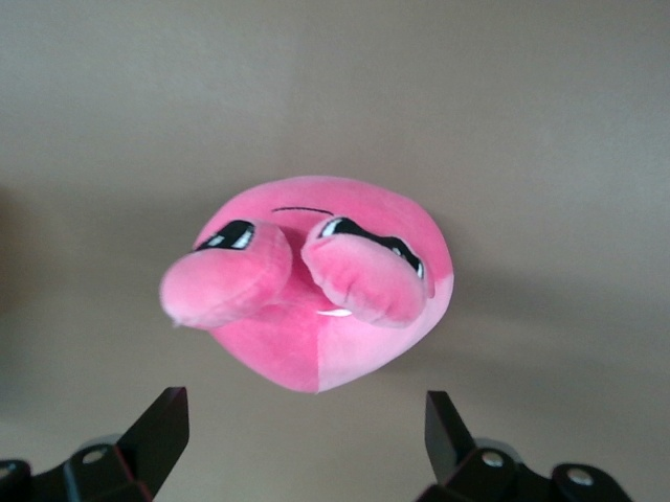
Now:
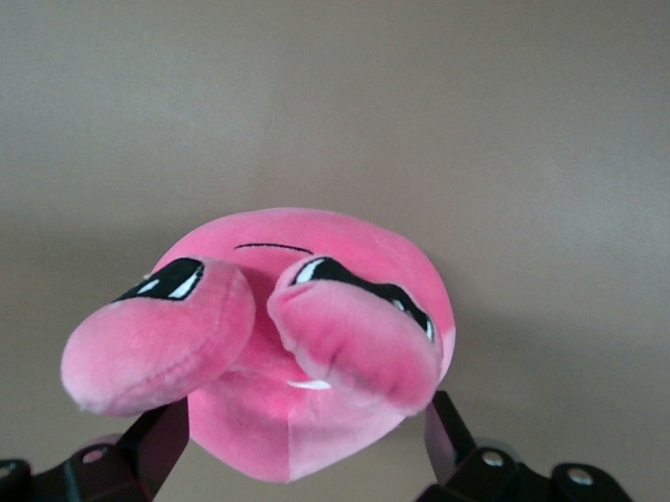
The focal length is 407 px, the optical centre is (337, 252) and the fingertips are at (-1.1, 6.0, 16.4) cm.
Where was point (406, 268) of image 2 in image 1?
[410, 225]
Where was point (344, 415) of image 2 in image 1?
[360, 337]
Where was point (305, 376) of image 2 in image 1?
[329, 304]
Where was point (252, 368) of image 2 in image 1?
[290, 302]
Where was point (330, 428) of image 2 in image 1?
[350, 347]
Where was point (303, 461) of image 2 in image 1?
[329, 374]
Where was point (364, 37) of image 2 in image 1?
[375, 17]
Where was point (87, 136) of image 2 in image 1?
[134, 116]
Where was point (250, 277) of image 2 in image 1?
[287, 233]
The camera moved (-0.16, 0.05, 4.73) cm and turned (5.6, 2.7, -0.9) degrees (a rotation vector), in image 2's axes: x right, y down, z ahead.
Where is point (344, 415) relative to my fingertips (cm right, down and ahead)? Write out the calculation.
In image 1: (360, 337)
Lens distortion: small
Corrected for the turn = (360, 337) rotated by (-5.6, -2.7, 0.9) degrees = (339, 380)
Shift in y = 380 − 415 = -35 px
Pixels from centre = 380 − 252 = 128 px
Depth = (focal length × move down − pixels from centre × move ahead) ÷ shift = (407 × 0.05 − 128 × 4.73) ÷ (-35) = (20.35 − 605.44) ÷ (-35) = -585.09 ÷ (-35) = 16.7 cm
Right of the camera = (x − centre x) × depth ÷ focal length = (344 − 337) × 16.7 ÷ 407 = 0.3 cm
Down from the camera = (y − centre y) × depth ÷ focal length = (415 − 252) × 16.7 ÷ 407 = 6.7 cm
Offset = (right, down, depth) − fingertips = (0.3, 6.7, 16.7) − (-1.1, 6.0, 16.4) = (1.4, 0.7, 0.3) cm
Between the fingers? yes
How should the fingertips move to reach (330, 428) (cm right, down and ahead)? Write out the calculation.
In image 1: (350, 347)
Lens distortion: small
Corrected for the turn = (350, 347) rotated by (-5.6, -2.7, 0.9) degrees = (329, 390)
Shift in y = 390 − 428 = -38 px
Pixels from centre = 390 − 252 = 138 px
Depth = (focal length × move down − pixels from centre × move ahead) ÷ shift = (407 × 0.05 − 138 × 4.73) ÷ (-38) = (20.35 − 652.74) ÷ (-38) = -632.39 ÷ (-38) = 16.6 cm
Right of the camera = (x − centre x) × depth ÷ focal length = (330 − 337) × 16.6 ÷ 407 = -0.3 cm
Down from the camera = (y − centre y) × depth ÷ focal length = (428 − 252) × 16.6 ÷ 407 = 7.2 cm
Offset = (right, down, depth) − fingertips = (-0.3, 7.2, 16.6) − (-1.1, 6.0, 16.4) = (0.8, 1.2, 0.2) cm
Between the fingers? maybe
